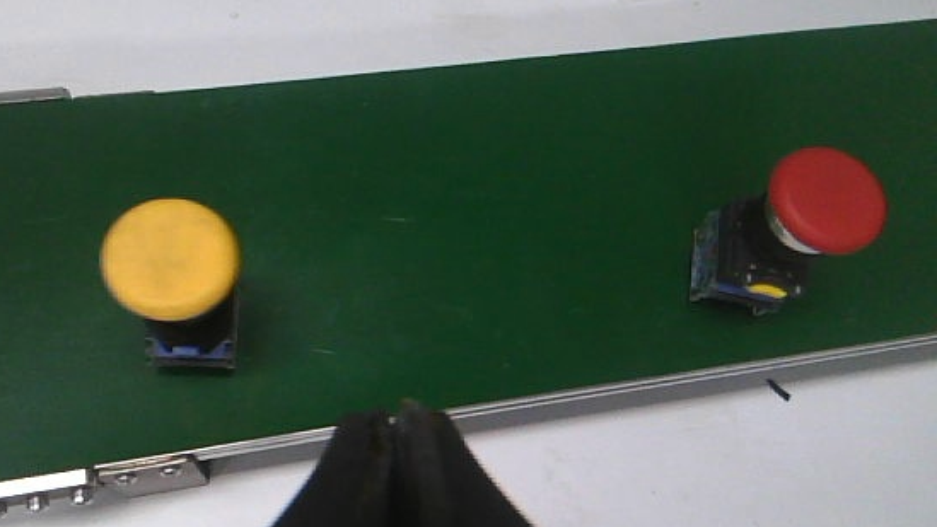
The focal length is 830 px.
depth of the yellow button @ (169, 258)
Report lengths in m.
0.250 m
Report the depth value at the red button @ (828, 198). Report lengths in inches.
11.1 in
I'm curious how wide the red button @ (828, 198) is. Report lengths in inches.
1.5 in
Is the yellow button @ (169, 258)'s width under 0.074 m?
yes
